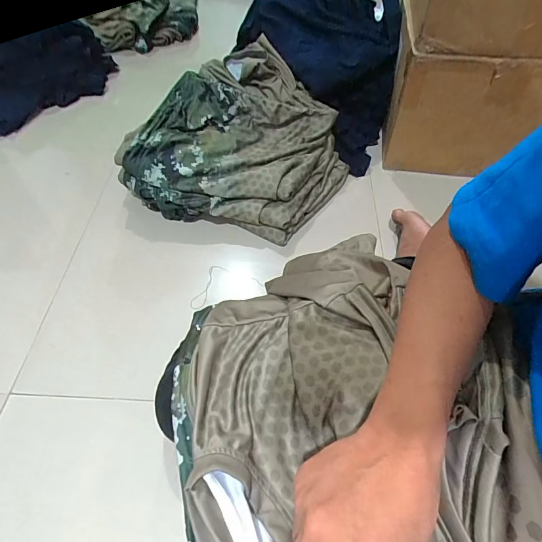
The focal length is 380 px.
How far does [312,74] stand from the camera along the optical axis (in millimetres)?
729

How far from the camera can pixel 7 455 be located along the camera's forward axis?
20.08 inches

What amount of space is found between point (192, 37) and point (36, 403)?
104.5cm

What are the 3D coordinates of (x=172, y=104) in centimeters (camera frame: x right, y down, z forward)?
(-18.8, -32.0, 72.3)

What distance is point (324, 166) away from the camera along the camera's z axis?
793mm

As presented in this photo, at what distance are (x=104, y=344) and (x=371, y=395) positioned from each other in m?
0.44

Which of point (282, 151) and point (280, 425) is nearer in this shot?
point (280, 425)

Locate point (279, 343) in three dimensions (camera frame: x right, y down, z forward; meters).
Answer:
(0.009, 0.083, 0.432)

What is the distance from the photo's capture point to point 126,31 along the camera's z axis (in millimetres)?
1046

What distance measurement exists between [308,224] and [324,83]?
27.6cm

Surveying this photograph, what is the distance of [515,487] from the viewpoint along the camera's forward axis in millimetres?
283

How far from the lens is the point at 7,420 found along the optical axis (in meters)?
0.54

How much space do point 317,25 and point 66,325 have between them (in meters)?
0.71

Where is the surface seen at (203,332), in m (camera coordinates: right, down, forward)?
(-0.081, 0.074, 0.455)

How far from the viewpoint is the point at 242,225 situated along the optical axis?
29.39 inches

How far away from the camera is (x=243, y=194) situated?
0.71 meters

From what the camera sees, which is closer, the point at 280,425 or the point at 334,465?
the point at 334,465

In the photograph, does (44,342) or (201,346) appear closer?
(201,346)

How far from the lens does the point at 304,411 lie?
1.255 feet

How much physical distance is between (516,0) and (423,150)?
28.3cm

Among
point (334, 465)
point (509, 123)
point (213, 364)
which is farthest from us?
point (509, 123)

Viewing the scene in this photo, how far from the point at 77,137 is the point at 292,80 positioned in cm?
54.8

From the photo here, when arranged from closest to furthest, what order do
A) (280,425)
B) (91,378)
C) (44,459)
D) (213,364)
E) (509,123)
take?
1. (280,425)
2. (213,364)
3. (44,459)
4. (91,378)
5. (509,123)
